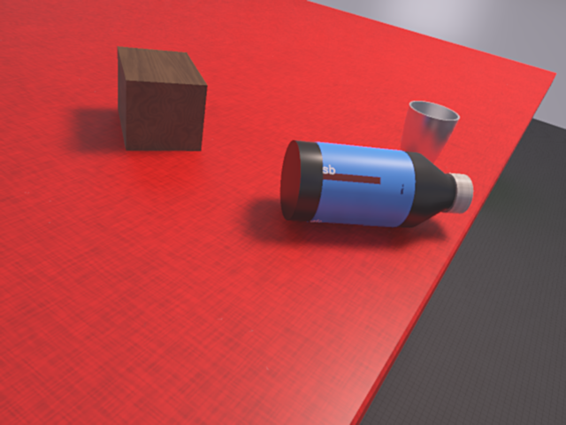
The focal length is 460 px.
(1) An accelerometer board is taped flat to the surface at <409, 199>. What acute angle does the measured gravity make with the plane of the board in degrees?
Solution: 15°
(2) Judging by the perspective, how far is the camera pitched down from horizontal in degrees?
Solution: 32°
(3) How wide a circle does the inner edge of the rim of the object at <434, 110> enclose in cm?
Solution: 4.3 centimetres
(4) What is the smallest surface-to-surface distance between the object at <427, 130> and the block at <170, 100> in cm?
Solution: 18.0 centimetres
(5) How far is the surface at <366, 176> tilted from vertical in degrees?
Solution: 42°
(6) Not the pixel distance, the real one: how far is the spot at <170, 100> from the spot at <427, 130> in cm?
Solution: 22.0 centimetres
